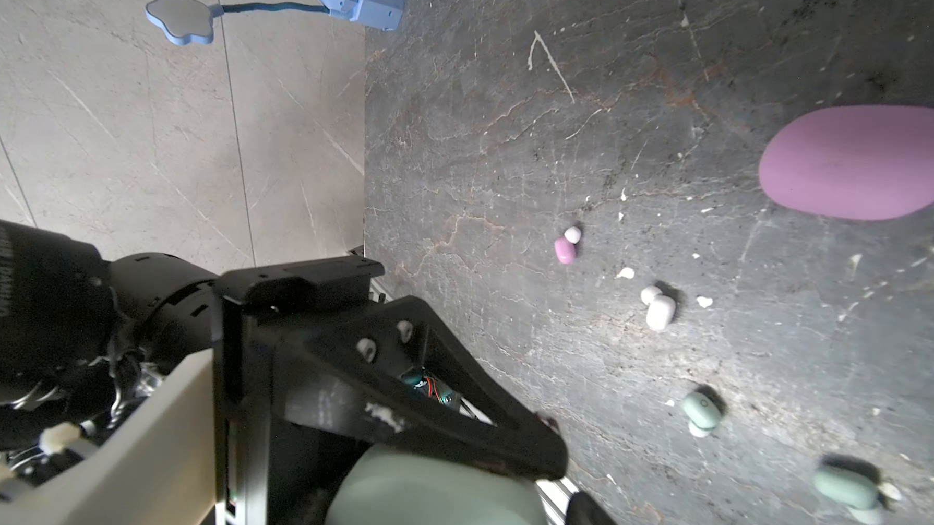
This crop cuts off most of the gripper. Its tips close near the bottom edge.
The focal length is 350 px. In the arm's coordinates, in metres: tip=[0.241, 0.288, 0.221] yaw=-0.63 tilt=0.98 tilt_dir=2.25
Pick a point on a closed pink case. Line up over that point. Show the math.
Closed pink case: at (861, 163)
Where the gripper would land: (446, 506)
Gap right in the picture ≈ 0.038 m
Gap up in the picture ≈ 0.089 m
Picture right, in the arm's axes = (cos(yaw), sin(yaw)) = (cos(-0.63), sin(-0.63)) = (0.808, -0.589)
Picture up, in the arm's axes = (-sin(yaw), cos(yaw)) = (0.589, 0.808)
Move = gap right × picture right + gap up × picture up = 0.038 × (0.808, -0.589) + 0.089 × (0.589, 0.808) = (0.083, 0.050) m
New position = tip + move = (0.241, 0.288) + (0.083, 0.050) = (0.324, 0.338) m
Length of the move = √(0.083² + 0.050²) = 0.097 m
Lined up already (within 0.02 m)? 0.097 ≥ 0.02, so no
